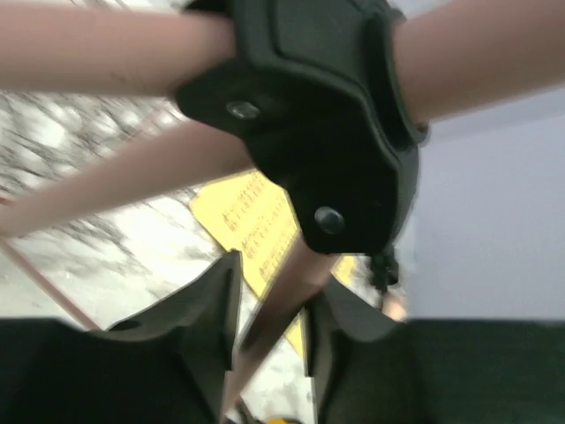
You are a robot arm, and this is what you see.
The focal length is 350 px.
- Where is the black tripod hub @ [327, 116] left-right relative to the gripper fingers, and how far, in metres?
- right: 0.013 m
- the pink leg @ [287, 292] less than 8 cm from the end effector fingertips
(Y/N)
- Y
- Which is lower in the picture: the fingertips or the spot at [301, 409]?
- the spot at [301, 409]
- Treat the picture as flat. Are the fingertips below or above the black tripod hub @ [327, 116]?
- below
